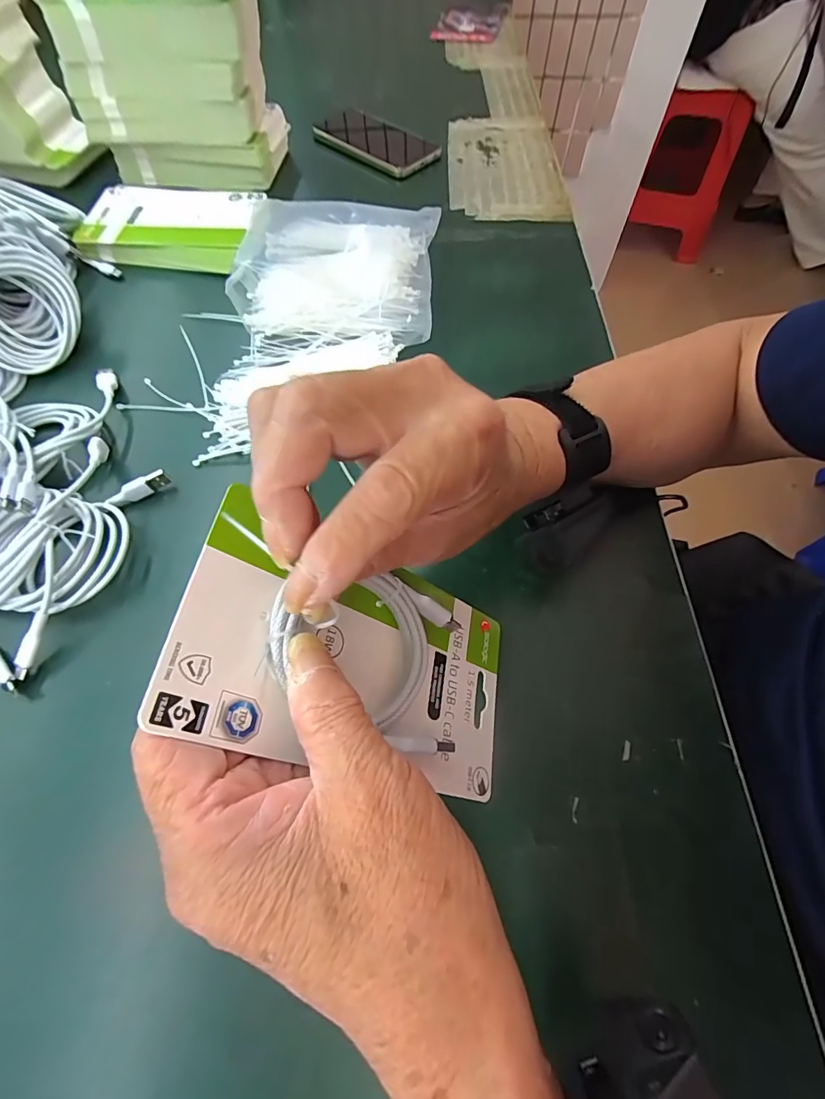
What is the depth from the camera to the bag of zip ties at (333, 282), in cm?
42.9
